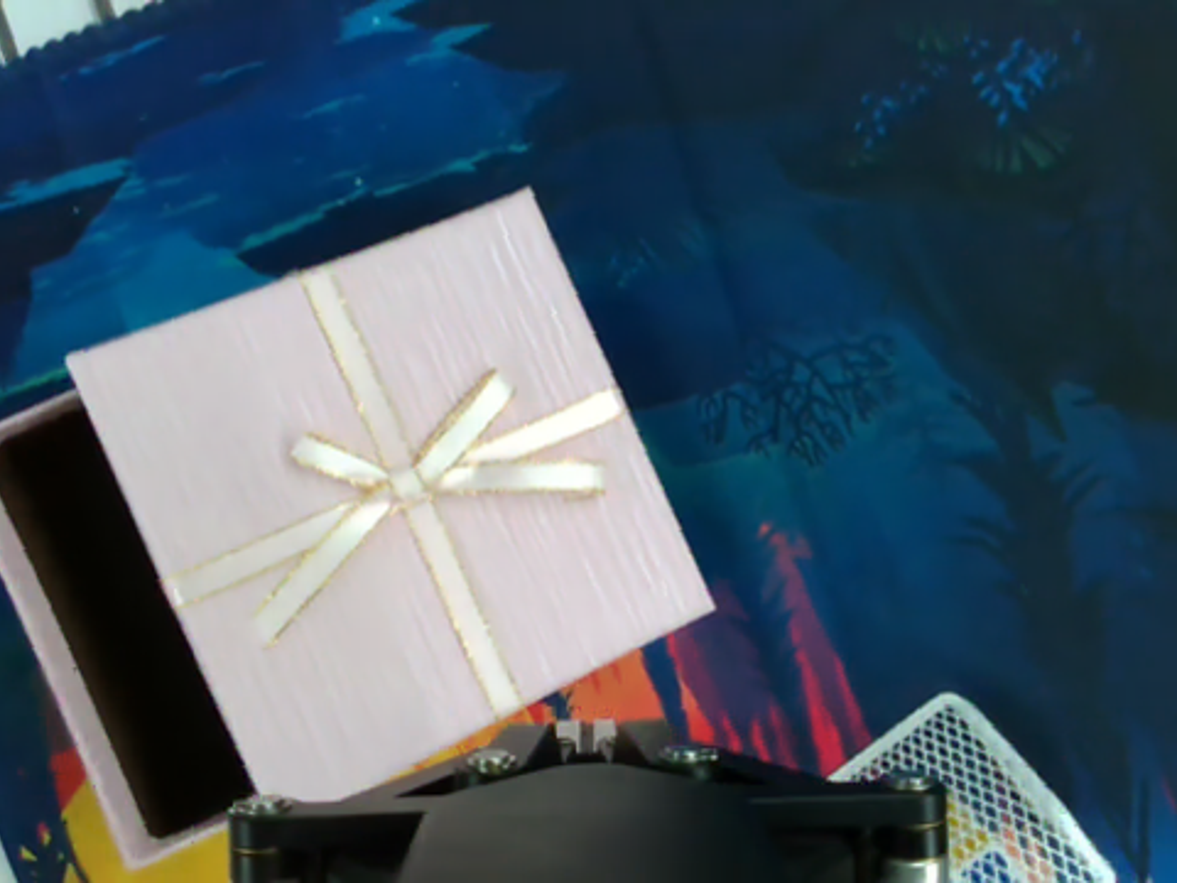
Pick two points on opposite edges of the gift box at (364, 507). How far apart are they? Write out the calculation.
Physical size ≈ 20.1 cm
Endpoints: (39, 651), (615, 397)
Size in pixels = √((615 − 39)² + (651 − 397)²) = 630 px
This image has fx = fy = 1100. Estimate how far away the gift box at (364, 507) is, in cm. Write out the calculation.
Depth = focal length × physical size / size in pixels = 1100 × 20.1 / 630 = 35.1 cm
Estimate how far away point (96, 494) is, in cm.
36.6
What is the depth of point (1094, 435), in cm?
41.3
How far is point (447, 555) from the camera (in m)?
0.34
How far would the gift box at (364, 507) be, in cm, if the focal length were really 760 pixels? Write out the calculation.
Depth = focal length × physical size / size in pixels = 760 × 20.1 / 630 = 24.2 cm
